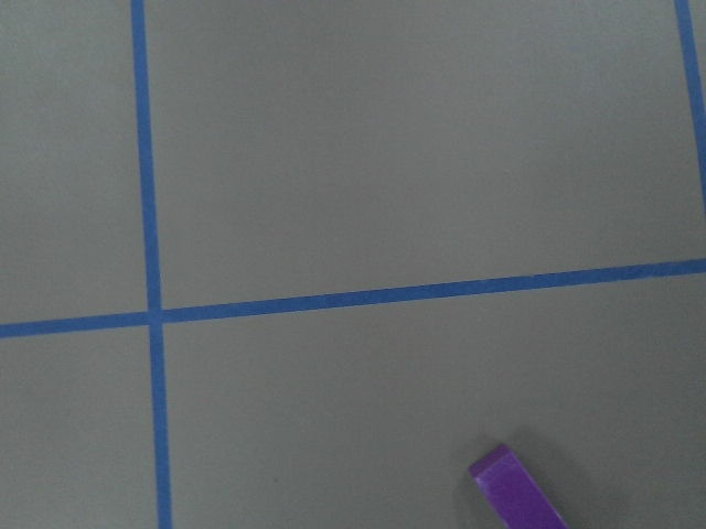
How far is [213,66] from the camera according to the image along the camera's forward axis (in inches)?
13.89

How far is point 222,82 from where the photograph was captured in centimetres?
35.2

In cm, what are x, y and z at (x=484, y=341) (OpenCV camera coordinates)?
(8.7, 4.9, 34.0)

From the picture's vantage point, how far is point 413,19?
1.162 ft

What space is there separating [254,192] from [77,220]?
0.121 meters

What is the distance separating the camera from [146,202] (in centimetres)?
34.7

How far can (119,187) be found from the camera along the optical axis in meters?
0.348

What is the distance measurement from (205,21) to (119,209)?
143mm

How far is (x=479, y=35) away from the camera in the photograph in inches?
13.90

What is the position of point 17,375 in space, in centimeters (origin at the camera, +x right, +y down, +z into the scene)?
(-22.5, 7.2, 34.1)

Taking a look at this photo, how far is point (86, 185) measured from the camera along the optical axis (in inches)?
13.72

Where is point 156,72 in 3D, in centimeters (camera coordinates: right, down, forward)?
(-13.6, -13.5, 35.3)

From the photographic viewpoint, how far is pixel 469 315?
341mm

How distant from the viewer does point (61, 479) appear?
33.7 cm

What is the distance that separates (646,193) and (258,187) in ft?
0.860

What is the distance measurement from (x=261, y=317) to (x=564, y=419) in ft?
0.689

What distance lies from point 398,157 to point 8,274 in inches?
10.86

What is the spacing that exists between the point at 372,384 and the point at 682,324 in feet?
0.688
